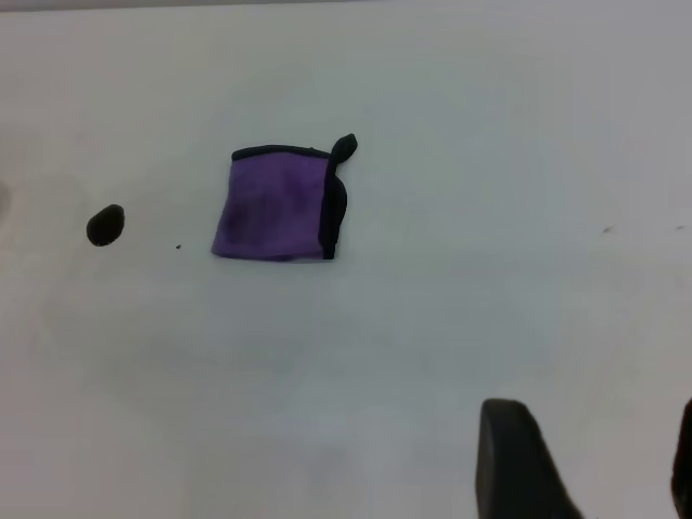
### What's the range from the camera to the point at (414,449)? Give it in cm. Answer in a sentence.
The point at (414,449) sits 47.7 cm from the camera.

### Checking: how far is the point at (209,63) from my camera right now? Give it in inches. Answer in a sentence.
From the lens, the point at (209,63) is about 27.2 in away.

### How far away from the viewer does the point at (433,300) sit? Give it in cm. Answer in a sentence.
The distance between the lens and the point at (433,300) is 53.6 cm.

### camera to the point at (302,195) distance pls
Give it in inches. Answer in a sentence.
The distance from the camera to the point at (302,195) is 23.5 in.

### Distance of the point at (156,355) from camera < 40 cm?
no

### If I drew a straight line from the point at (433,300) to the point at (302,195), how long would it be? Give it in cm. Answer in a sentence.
The estimated distance from the point at (302,195) to the point at (433,300) is 15.5 cm.

